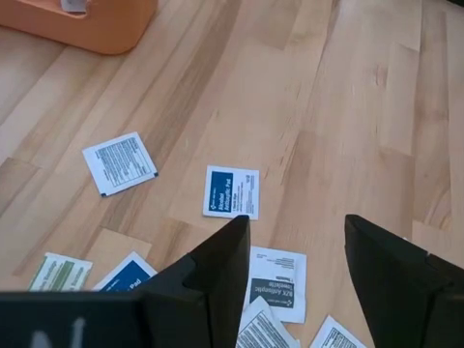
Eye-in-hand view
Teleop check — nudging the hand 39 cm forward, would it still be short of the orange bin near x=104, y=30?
No.
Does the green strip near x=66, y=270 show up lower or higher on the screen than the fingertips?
Lower.
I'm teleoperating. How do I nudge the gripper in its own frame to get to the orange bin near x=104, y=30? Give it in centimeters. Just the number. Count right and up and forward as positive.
(-16.5, 8.5, 21.9)
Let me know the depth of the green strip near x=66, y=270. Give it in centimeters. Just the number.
23.1
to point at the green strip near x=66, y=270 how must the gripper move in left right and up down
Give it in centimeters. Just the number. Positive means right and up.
(-16.4, -8.9)
